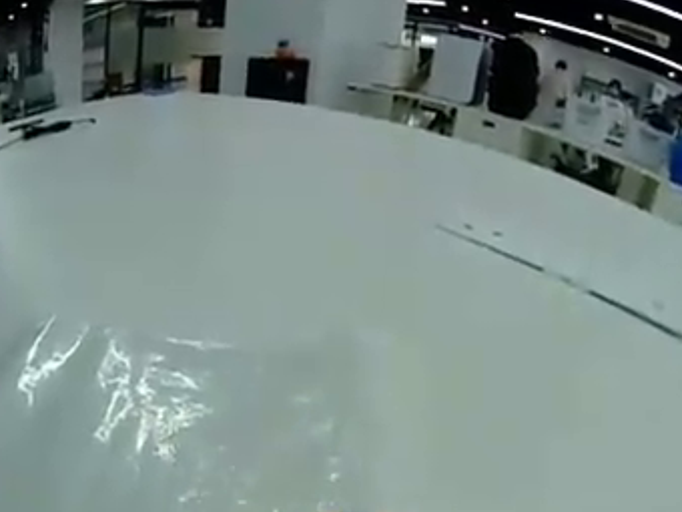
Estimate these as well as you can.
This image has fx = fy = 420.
Q: What's the distance from my viewpoint to the point at (674, 175)?
A: 1700 mm
Q: Measure the point at (386, 227) to the point at (674, 175), straight line.
A: 2140 mm
Q: I want to know how far the point at (648, 79) is from the point at (157, 278).
A: 6651 mm
Q: Give me the depth of the point at (386, 227).
A: 450 mm
Q: Camera-to-point at (155, 490) range?
A: 154 mm
Q: From the viewpoint of this shot, is the point at (199, 332) under 360 mm away? Yes or no?
A: yes
Q: Camera-to-point at (648, 79) range?
A: 4500 mm
Q: Is the point at (157, 278) set back farther from the camera than the point at (560, 163)? Yes or no?
A: no
